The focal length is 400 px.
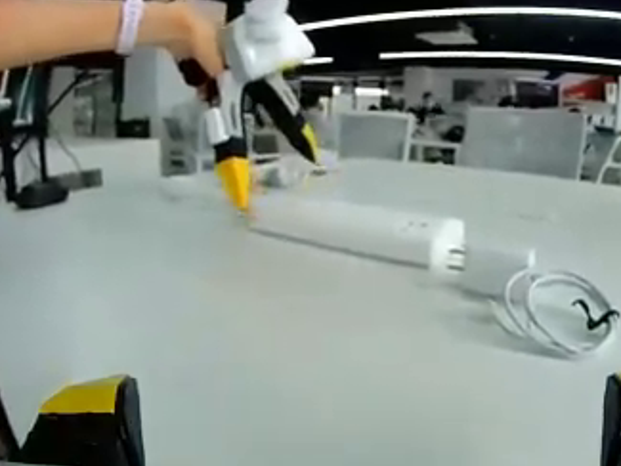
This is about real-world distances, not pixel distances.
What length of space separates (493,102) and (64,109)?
5825 mm

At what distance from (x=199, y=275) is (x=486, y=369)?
8.52 inches

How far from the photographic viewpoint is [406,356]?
7.83 inches

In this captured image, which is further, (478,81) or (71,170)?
(478,81)

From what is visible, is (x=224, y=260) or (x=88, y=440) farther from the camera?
(x=224, y=260)

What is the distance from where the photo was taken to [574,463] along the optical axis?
110 mm

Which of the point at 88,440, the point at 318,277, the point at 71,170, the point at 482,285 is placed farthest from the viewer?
the point at 71,170

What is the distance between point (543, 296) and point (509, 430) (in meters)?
0.151

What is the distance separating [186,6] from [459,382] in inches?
15.29

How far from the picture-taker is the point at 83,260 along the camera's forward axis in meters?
0.328

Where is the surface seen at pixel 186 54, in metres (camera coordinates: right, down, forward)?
(-0.129, -0.174, 0.363)

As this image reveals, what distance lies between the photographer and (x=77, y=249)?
358 millimetres

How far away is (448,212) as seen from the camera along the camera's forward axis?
0.521 meters

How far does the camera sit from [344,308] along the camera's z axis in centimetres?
25.6

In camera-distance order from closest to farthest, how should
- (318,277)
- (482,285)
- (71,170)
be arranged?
(482,285) < (318,277) < (71,170)

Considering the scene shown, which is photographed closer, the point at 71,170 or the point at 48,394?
the point at 48,394

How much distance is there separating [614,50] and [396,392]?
5.071 m

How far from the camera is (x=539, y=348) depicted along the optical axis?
0.632 ft

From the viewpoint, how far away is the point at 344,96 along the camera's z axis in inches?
199.42

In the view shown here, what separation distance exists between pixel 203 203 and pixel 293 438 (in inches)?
18.53

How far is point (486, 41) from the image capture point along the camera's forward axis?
413.8cm

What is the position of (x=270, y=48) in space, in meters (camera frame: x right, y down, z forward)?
(-0.042, -0.172, 0.354)

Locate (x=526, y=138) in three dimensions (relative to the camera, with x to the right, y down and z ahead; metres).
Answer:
(0.710, -0.313, 1.181)
